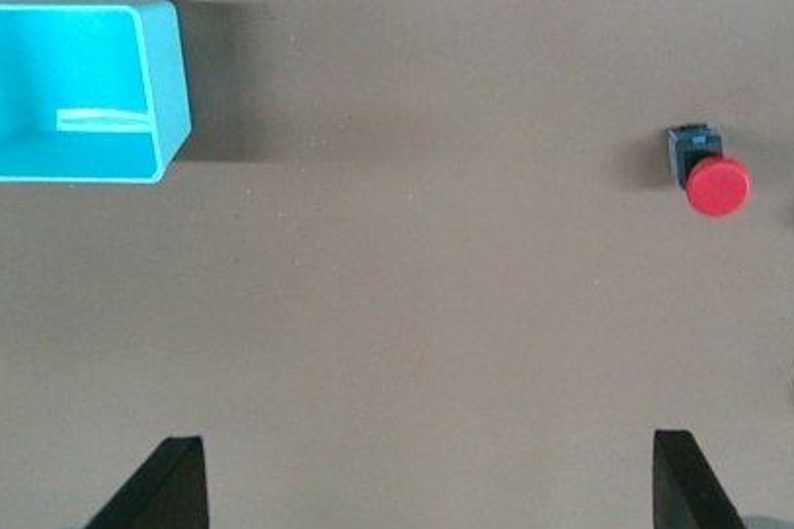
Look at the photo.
Prompt: Determine the lateral and vertical displacement of the end effector required to align it with the red button in the gripper's frame.
Response: Right by 151 mm, up by 21 mm

Prompt: what depth is the red button at
Response: Approximately 455 mm

